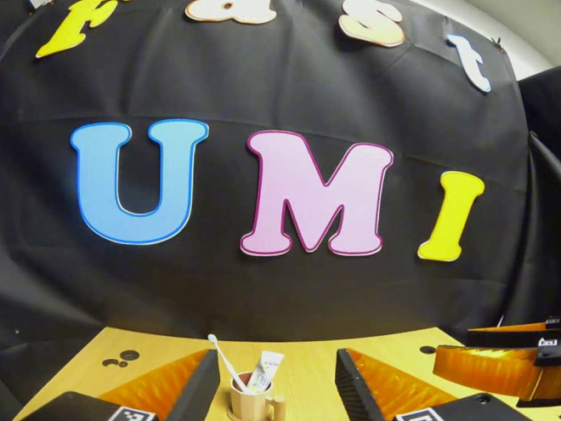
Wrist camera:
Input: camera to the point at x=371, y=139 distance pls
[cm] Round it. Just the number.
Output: 62
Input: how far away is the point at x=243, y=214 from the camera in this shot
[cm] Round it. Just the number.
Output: 60
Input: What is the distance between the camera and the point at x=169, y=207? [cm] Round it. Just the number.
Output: 56
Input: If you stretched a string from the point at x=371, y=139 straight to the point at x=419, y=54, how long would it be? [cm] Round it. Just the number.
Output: 36
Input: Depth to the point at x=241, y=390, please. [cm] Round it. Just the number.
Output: 38
